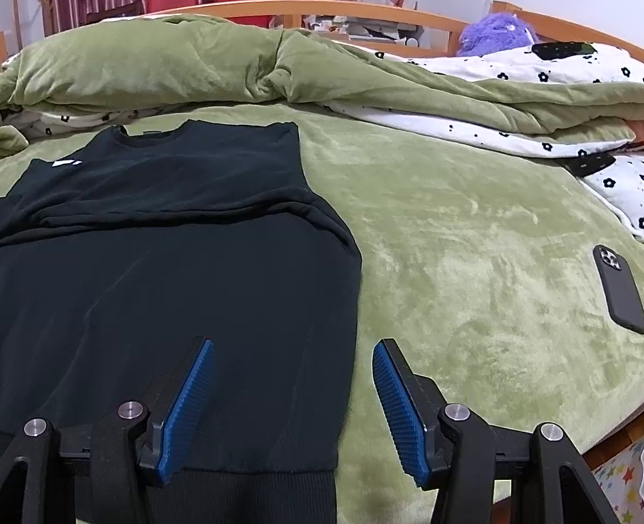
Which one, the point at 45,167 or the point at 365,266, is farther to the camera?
the point at 45,167

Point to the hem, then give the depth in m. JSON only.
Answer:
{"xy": [231, 496], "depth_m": 0.163}

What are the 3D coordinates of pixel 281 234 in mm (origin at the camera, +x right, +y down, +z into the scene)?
(-41, -28, 347)

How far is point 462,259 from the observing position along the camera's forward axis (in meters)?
0.34

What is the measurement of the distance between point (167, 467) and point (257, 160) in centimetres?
42.4

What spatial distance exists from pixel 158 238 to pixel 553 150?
0.76 meters

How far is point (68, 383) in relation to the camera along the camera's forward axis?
19.5 cm

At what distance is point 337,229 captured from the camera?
1.112ft

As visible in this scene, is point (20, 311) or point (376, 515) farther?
point (20, 311)

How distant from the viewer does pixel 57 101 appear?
0.55m

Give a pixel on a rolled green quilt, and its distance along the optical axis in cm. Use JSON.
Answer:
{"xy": [231, 65], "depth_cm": 64.4}

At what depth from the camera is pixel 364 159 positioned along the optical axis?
510mm

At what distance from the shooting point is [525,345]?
264 millimetres

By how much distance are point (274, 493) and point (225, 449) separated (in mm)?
42

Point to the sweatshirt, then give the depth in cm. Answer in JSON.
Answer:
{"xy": [155, 280], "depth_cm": 28.6}

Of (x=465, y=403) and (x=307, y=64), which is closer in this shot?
(x=465, y=403)

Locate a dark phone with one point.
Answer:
(618,288)

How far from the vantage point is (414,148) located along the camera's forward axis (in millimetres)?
559

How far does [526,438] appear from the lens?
0.234 ft

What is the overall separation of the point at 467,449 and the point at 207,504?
170 millimetres

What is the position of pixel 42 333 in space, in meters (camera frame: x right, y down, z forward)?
(-0.251, 0.066, 0.227)
